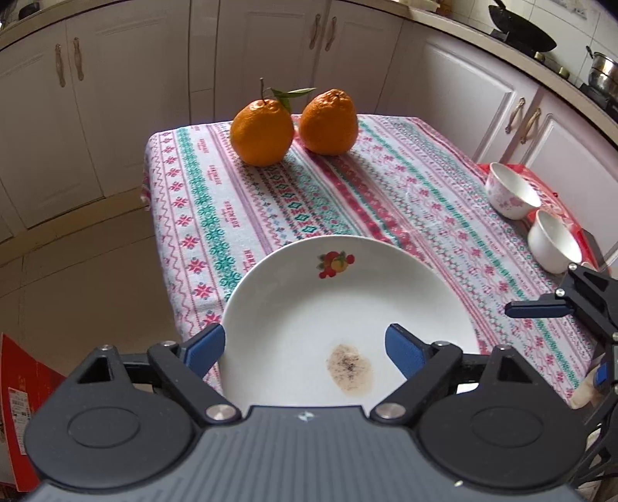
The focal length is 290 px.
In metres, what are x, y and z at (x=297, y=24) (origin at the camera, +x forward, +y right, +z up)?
(0.728, -0.027, 0.791)

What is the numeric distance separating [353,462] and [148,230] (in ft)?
3.569

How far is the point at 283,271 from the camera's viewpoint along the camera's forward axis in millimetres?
198

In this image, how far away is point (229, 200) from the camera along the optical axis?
0.971 ft

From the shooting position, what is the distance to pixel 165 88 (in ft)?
2.309

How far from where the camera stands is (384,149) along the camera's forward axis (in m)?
0.437

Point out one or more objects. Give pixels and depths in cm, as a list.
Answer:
- plate [348, 305]: 20.9 cm
- tabletop [270, 201]: 30.5 cm

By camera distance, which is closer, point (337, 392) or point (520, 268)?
point (337, 392)

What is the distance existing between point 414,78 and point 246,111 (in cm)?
101.7

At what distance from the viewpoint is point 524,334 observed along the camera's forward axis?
25.4 cm

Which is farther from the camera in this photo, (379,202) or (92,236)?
(92,236)

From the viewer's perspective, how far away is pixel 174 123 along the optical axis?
2.691ft

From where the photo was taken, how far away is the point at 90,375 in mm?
70

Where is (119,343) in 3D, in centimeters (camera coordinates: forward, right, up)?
(69.4, -54.9, -24.6)

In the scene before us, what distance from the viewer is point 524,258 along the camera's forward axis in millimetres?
339

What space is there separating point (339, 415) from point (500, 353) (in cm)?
6.6

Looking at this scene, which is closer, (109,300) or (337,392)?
(337,392)

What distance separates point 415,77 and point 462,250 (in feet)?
3.280
